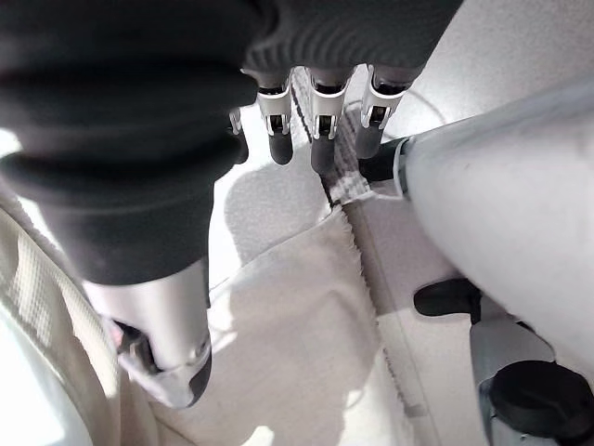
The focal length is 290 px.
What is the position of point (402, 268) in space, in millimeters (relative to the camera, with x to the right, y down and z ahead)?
(274, 74, 676)

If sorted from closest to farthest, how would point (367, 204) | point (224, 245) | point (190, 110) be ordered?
1. point (190, 110)
2. point (224, 245)
3. point (367, 204)

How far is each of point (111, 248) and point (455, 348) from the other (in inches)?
32.14

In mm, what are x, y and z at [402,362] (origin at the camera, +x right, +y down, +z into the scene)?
(297, 314, 733)

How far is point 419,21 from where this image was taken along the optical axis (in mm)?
75

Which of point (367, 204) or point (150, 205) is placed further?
point (367, 204)

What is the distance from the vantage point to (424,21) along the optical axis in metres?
0.076

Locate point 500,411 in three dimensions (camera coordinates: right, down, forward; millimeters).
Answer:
(219, 176, 295)

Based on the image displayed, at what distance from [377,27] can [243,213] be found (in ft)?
1.111

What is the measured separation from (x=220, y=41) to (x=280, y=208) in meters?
0.363

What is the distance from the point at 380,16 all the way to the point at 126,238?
83 millimetres

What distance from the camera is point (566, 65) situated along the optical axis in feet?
1.766

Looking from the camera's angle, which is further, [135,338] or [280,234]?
[280,234]

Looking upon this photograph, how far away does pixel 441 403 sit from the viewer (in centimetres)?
74.7

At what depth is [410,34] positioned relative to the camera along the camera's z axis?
0.079 metres

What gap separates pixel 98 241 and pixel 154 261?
15mm

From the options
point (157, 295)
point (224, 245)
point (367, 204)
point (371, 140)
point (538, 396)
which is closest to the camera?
point (157, 295)

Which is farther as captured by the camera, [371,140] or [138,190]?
[371,140]

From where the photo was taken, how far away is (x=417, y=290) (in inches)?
26.86

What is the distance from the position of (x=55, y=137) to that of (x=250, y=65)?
0.054 meters

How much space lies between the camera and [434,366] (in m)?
0.723

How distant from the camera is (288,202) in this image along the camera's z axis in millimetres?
429

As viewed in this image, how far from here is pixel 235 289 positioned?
400 millimetres
